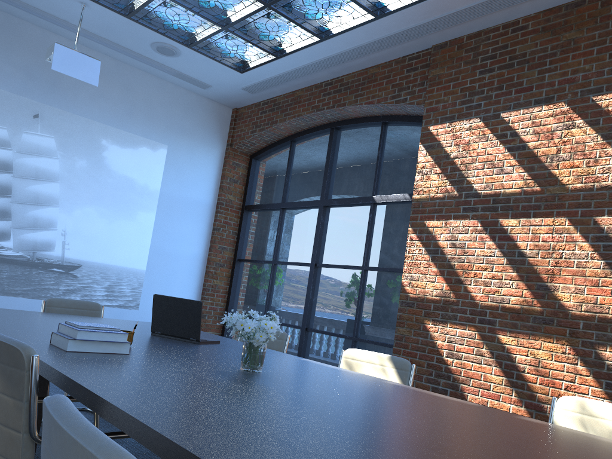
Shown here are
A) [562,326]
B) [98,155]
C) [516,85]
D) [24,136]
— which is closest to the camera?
[562,326]

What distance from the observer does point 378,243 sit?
6196mm

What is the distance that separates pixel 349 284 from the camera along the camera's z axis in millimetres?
6418

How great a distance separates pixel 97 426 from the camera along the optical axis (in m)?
2.32

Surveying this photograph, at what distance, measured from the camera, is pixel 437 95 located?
5.32 metres

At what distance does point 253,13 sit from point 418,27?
1.66 m

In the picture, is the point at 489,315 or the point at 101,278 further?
the point at 101,278

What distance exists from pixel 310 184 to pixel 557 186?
11.9ft

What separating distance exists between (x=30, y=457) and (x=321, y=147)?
608 cm

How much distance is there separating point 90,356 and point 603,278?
3509 mm

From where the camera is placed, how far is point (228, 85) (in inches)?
289

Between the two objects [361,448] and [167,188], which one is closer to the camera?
[361,448]

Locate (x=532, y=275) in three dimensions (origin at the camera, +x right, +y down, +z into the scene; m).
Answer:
(1.83, 0.20, 4.28)

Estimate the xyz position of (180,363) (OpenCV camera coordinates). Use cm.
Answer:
(-59, 53, 251)

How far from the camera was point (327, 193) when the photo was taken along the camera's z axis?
6.97 m

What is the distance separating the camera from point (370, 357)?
3.52m

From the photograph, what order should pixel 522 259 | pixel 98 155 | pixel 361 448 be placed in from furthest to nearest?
pixel 98 155 > pixel 522 259 > pixel 361 448

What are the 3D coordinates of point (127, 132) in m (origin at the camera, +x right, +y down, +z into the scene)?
(-2.41, -1.59, 7.15)

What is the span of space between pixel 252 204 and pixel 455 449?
6.91m

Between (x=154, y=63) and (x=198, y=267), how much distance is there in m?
2.90

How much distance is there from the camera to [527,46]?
4677 millimetres

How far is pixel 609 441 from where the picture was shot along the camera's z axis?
2.11 meters

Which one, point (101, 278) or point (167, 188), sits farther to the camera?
point (167, 188)
